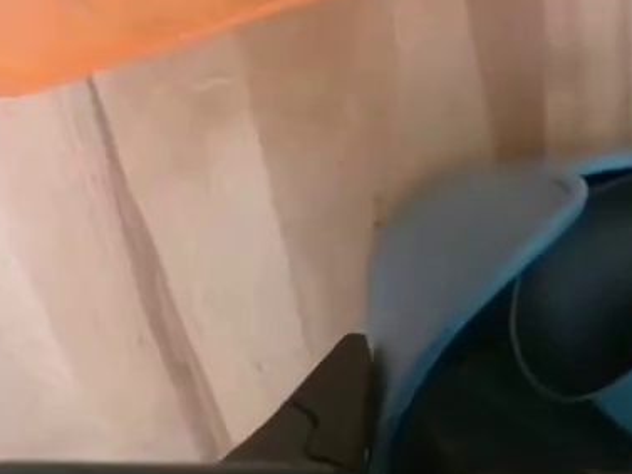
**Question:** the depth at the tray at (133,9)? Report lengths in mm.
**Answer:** 166mm

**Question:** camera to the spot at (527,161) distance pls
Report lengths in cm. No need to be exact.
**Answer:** 18cm

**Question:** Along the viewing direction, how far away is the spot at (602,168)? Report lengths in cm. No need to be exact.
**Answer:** 17cm

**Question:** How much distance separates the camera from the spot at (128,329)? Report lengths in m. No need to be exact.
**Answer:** 0.21m

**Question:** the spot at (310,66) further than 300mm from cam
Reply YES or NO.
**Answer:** NO

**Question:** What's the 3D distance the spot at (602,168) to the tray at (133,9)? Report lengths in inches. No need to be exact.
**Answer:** 6in

